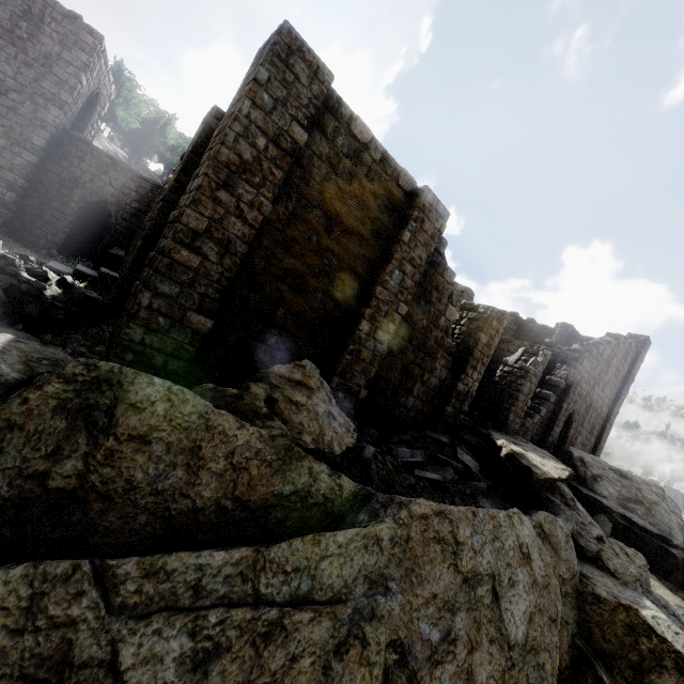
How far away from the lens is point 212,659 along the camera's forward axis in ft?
12.3

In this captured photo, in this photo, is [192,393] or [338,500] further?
[338,500]

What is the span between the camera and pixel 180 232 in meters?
6.20

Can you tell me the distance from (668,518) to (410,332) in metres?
18.3

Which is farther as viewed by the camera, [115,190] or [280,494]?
[115,190]

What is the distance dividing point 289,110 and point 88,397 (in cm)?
622

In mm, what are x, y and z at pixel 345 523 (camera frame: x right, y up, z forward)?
(62, -3011, 5684)

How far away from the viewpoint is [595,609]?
8.16 meters

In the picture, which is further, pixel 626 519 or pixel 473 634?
pixel 626 519

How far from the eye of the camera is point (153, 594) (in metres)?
3.82

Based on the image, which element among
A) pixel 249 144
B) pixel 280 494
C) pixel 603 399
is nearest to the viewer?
pixel 280 494

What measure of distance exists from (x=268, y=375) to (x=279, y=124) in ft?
16.2

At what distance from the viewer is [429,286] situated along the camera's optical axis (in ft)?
35.0

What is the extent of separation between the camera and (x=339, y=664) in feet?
14.7

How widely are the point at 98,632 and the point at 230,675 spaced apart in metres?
1.48

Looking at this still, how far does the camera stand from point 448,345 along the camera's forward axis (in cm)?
1190

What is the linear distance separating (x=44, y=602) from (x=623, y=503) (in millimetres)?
21784

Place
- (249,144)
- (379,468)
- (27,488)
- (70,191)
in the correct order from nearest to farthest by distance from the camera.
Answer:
1. (27,488)
2. (249,144)
3. (379,468)
4. (70,191)

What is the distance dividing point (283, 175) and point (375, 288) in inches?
138

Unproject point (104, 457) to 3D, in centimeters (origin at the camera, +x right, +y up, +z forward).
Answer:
(-300, -146, 431)

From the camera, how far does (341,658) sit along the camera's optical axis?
452cm

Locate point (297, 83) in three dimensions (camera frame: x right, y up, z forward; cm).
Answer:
(-88, 511, 677)

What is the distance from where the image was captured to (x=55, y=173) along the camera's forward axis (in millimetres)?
17375
